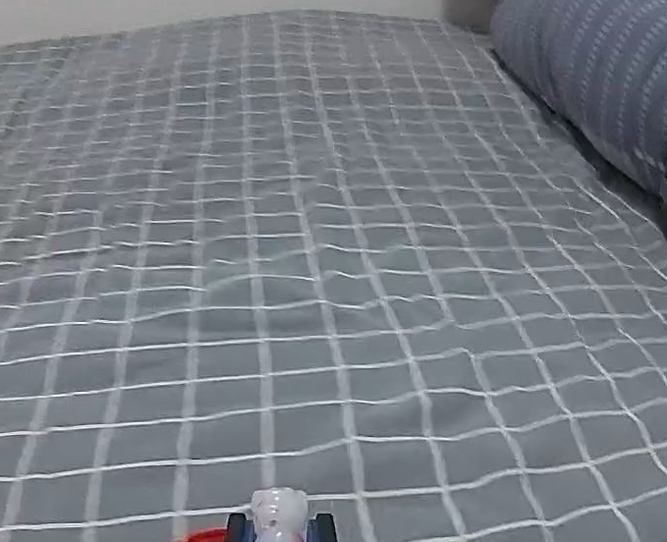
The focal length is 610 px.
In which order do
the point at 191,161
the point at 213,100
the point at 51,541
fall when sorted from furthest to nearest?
the point at 213,100
the point at 191,161
the point at 51,541

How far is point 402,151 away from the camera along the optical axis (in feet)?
2.314

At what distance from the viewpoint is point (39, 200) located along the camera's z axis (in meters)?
0.590

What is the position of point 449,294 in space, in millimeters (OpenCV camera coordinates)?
(93, 17, 483)

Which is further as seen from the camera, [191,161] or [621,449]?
[191,161]

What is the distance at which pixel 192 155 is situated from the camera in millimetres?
675

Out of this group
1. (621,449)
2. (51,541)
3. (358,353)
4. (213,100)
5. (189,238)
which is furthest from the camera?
(213,100)

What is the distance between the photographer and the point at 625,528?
0.952 ft

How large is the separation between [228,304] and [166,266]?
3.13 inches

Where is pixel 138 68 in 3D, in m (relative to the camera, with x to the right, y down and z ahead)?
(-0.287, -0.319, 0.856)

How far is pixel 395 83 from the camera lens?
2.792ft

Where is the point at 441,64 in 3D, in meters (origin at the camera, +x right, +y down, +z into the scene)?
(0.171, -0.330, 0.909)

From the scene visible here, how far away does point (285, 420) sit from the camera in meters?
0.355

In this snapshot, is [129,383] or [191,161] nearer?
[129,383]

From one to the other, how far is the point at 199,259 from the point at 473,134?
426 mm

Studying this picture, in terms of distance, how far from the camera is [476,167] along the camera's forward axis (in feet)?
2.264

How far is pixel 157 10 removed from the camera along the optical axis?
975 millimetres

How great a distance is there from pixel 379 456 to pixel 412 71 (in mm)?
692

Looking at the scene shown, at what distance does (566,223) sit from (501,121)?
25.6cm

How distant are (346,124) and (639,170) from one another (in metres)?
0.364

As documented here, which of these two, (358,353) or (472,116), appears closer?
(358,353)

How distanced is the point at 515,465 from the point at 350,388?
11.7cm

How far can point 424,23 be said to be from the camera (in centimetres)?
102.7
